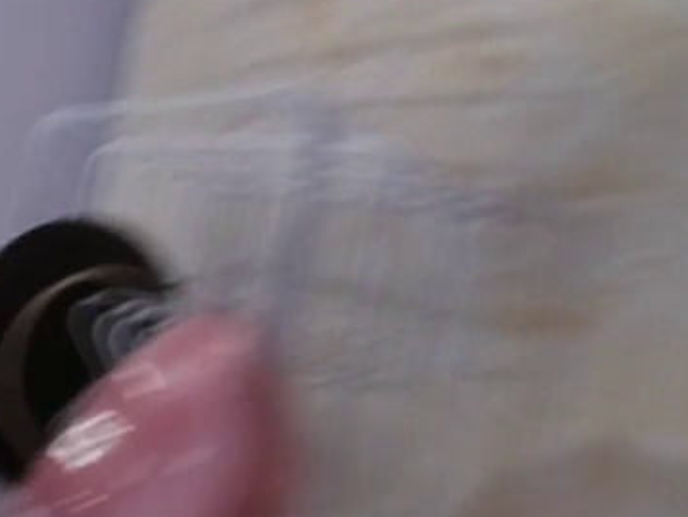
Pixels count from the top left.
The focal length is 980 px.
Query: Between pixel [189, 193] and pixel [556, 377], what's the distance? Give it in inches.
Result: ~14.1 inches
Query: How far is pixel [31, 264] located from pixel [498, 145]? Give it in inches.
Result: Roughly 9.7 inches.
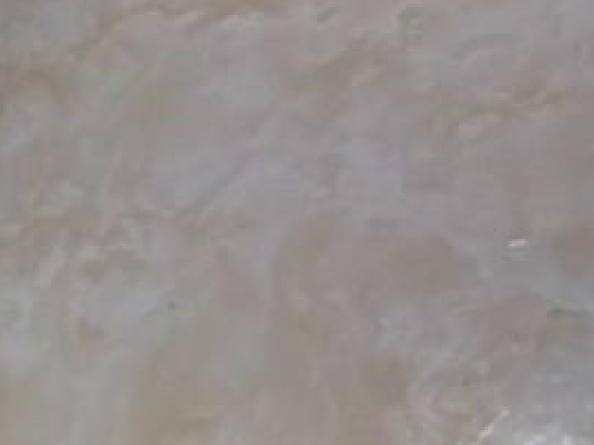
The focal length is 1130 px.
Query: Between pixel [464, 439] and pixel [579, 262], what's the distance? Give it in inches.
Result: ~2.0 inches
Query: How far is pixel [120, 133] located from pixel [205, 406]? Give it in inches.
Result: Roughly 3.7 inches.
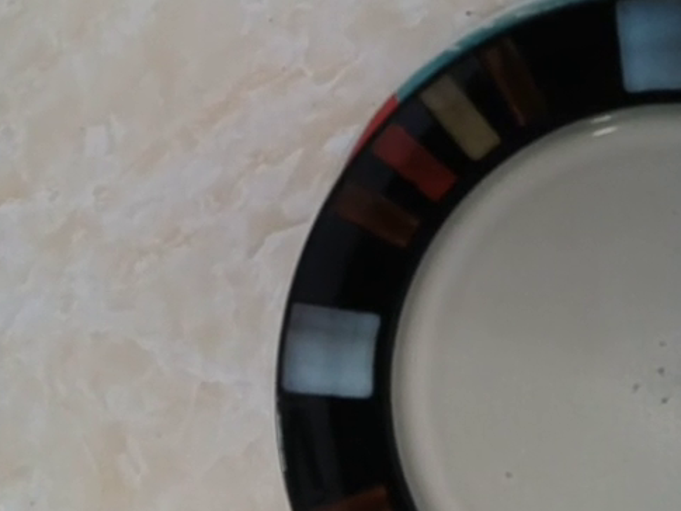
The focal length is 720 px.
Query: Between pixel [489, 44] and pixel [58, 470], what's the distance? Give it in inches.
Result: ~9.3 inches
Query: How far is pixel [313, 295] located from pixel [281, 354]? Give it in inches.
Result: Roughly 0.8 inches.
